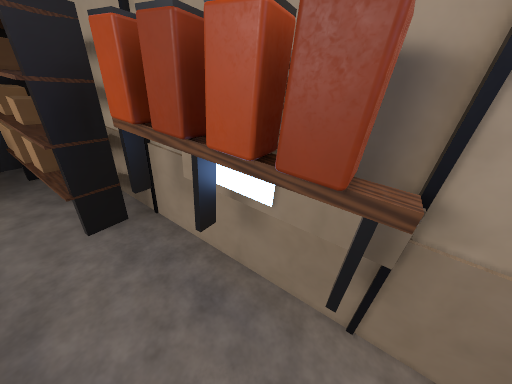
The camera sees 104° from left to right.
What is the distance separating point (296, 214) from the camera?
155.3 centimetres

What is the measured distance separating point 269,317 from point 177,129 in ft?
5.92

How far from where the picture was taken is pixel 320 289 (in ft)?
6.17

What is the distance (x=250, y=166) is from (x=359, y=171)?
778 mm

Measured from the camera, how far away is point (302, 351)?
65.95 inches

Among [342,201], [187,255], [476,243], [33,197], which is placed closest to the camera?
[342,201]

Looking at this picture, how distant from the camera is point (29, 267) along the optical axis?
210.8 centimetres

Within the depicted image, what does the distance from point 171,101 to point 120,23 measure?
615 mm

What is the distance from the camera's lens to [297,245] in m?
1.85

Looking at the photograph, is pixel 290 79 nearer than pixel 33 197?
Yes

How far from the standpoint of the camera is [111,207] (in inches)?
105.81

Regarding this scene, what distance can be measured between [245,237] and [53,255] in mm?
2178

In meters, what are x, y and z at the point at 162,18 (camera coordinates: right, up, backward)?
(-0.478, 0.886, -1.027)

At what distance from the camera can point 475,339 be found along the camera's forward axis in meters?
1.31

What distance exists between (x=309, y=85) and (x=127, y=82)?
1319 millimetres

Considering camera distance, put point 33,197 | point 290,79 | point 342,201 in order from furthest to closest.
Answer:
point 33,197, point 342,201, point 290,79

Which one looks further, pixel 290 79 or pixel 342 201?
pixel 342 201

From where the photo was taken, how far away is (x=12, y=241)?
7.818 ft

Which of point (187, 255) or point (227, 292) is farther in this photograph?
point (187, 255)

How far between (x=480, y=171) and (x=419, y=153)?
0.916ft

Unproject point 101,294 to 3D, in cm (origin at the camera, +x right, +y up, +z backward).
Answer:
(-148.4, -98.4, -193.1)

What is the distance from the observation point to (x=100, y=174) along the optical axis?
2.45 m

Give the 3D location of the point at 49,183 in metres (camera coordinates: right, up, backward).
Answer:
(-2.559, 0.105, -2.493)
